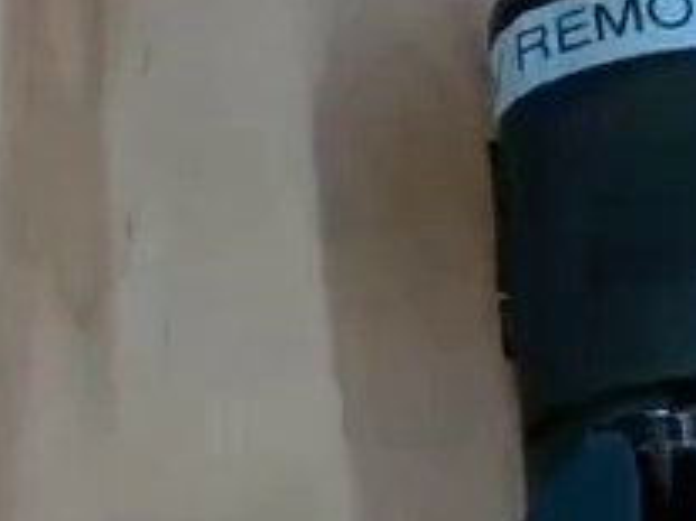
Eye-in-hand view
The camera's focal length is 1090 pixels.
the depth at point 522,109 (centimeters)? 14.1 cm
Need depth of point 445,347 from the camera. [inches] 5.8 in
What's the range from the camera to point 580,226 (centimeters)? 12.8 cm
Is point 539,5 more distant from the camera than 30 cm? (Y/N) N
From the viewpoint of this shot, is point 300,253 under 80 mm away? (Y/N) N
